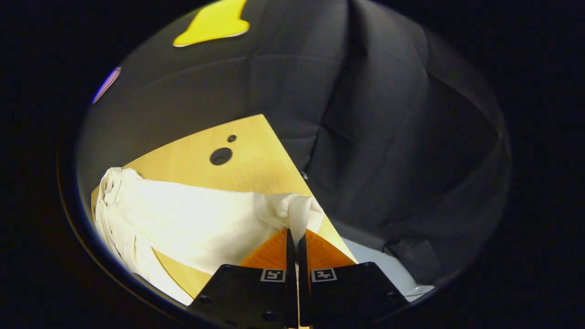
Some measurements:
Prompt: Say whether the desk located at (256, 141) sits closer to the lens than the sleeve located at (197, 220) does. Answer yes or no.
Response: No.

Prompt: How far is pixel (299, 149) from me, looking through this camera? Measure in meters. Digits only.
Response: 0.599

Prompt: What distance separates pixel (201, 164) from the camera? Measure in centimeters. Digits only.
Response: 26.6

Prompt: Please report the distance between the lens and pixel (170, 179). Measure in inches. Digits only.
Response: 9.2

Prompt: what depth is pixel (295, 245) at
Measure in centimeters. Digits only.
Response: 10.9

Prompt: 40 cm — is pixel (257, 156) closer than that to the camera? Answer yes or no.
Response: Yes.

